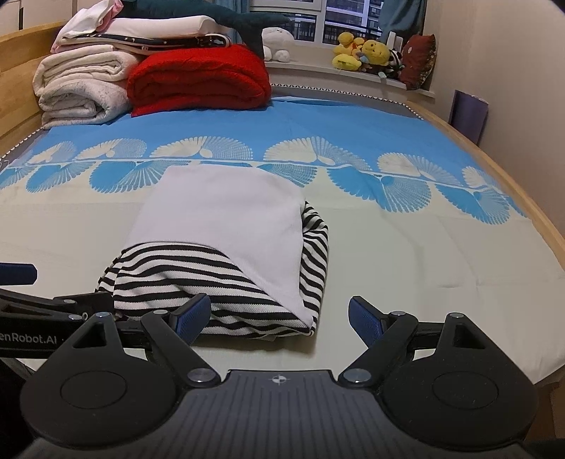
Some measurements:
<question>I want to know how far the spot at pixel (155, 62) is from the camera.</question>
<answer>Close to 74.8 centimeters.</answer>
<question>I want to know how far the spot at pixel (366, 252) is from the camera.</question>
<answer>Close to 39.6 centimeters.</answer>
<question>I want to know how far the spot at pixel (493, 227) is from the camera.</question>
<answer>Close to 47.6 centimeters.</answer>
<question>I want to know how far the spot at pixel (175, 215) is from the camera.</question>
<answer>Close to 31.0 centimeters.</answer>
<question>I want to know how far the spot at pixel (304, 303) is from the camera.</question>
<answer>Close to 28.2 centimeters.</answer>
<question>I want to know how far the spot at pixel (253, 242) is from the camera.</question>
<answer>Close to 30.2 centimeters.</answer>
